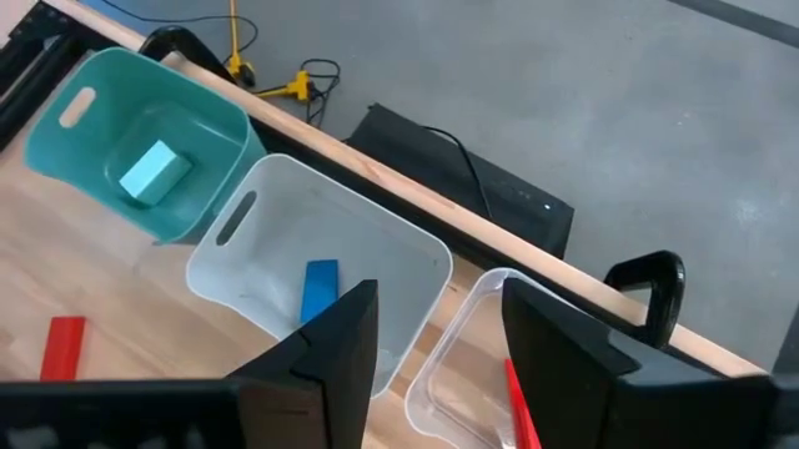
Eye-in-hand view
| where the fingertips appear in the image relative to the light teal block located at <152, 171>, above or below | below |
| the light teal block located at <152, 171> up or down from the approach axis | down |
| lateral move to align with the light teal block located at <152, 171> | 0.273 m to the left |
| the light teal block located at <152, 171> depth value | 0.411 m |
